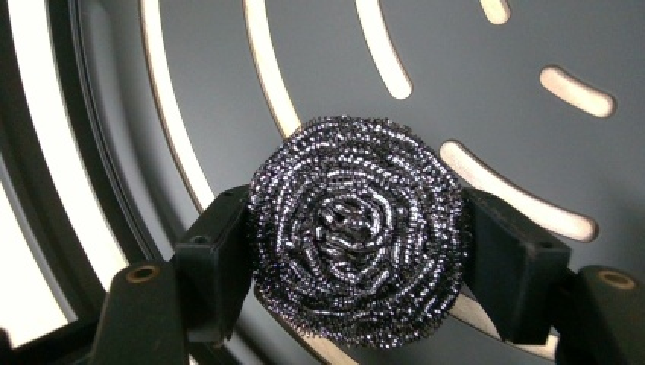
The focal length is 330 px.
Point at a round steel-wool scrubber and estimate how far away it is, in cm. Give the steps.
Pixel: (359, 233)
Endpoints: (349, 343), (366, 119)
Apparent span = sqrt((366 - 349)^2 + (343 - 119)^2) = 225 px
Actual span: about 5.3 cm
Distance from the camera = focal length * actual span / apparent span = 330 * 5.3 / 225 = 7.8 cm
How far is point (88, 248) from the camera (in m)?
0.129
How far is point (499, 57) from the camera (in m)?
0.112
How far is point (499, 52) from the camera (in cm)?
11.2
